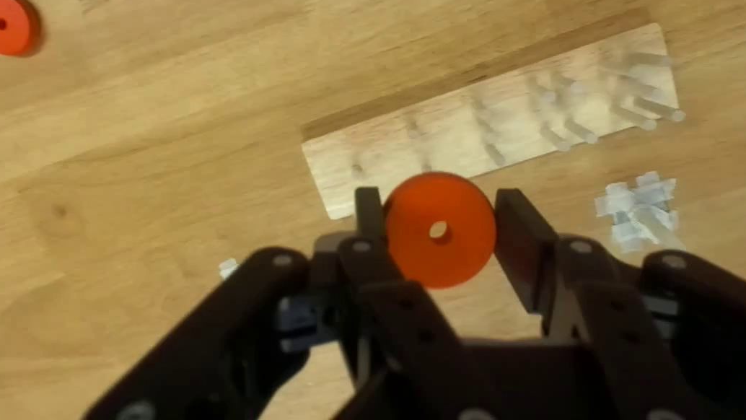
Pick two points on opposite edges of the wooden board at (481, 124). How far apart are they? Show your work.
True size ≈ 21.7 cm
Edge pixels: (311, 173), (671, 71)
Size in the image = √((671 − 311)² + (173 − 71)²) = 374 px
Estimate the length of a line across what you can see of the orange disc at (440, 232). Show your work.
True size ≈ 3.6 cm
Edge pixels: (436, 172), (445, 288)
Size in the image = √((445 − 436)² + (288 − 172)²) = 116 px
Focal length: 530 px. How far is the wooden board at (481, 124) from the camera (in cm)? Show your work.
Depth = focal length × true size / size in the image = 530 × 21.7 / 374 = 30.8 cm
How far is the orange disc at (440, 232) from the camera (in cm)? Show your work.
Depth = focal length × true size / size in the image = 530 × 3.6 / 116 = 16.4 cm
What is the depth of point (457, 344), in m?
0.086
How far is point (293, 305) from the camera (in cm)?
11.3
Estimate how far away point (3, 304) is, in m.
0.382
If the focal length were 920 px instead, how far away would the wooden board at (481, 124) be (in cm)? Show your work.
Depth = focal length × true size / size in the image = 920 × 21.7 / 374 = 53.4 cm
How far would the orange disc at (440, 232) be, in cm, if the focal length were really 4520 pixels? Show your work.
Depth = focal length × true size / size in the image = 4520 × 3.6 / 116 = 140.3 cm
